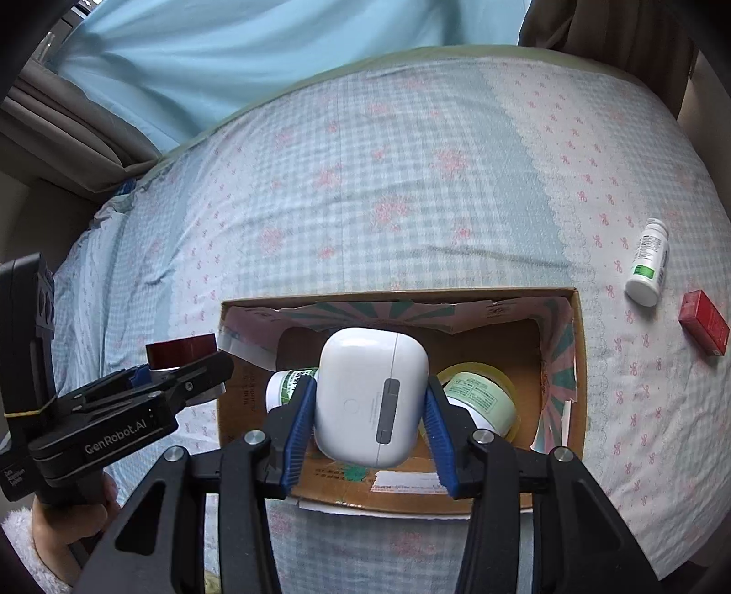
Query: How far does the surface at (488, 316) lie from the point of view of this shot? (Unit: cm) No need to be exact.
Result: 22 cm
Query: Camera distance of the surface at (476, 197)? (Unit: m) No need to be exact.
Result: 0.29 m
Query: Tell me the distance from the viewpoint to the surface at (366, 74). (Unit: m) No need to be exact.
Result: 0.38 m
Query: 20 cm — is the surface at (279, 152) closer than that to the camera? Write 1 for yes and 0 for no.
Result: 0
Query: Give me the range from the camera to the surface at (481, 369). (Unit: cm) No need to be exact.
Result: 22 cm
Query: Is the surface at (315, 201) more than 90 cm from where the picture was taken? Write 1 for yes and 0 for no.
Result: 0
